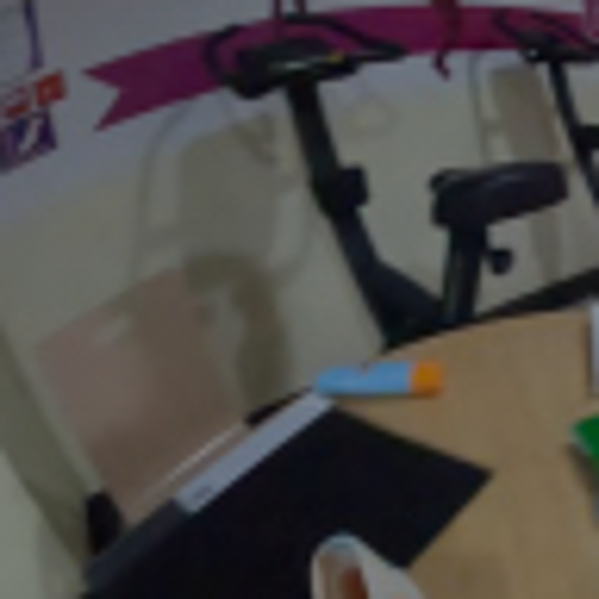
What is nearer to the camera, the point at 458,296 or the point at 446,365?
the point at 446,365

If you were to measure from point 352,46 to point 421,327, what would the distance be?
1.042 meters

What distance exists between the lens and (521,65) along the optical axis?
2.138m

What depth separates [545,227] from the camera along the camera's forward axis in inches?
94.36

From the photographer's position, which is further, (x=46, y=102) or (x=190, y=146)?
(x=190, y=146)

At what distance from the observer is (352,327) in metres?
2.140

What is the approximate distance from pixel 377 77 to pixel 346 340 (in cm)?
103.6

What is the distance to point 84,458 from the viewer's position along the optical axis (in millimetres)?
1860

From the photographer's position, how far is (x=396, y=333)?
146.1cm

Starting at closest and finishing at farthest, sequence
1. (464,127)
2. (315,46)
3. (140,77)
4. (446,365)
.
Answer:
(446,365) < (315,46) < (140,77) < (464,127)

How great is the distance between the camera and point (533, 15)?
2.095 meters

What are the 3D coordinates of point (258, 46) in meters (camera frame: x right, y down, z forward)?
(-0.156, -0.760, 1.489)

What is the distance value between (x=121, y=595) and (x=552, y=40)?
2.191 meters

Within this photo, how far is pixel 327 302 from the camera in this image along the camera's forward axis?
208.2cm

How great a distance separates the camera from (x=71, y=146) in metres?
1.611

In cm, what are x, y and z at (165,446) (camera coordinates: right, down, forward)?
(-32.9, 32.8, 125.1)

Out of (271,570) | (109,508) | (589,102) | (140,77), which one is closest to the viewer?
(271,570)

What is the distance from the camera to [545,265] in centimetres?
245.1

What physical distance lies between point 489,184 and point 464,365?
44.4cm

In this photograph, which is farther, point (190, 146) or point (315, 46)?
point (190, 146)

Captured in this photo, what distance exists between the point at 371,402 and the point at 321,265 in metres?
1.460

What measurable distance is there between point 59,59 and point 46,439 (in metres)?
1.266

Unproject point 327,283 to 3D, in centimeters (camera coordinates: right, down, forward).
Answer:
(10.2, -6.1, 207.1)
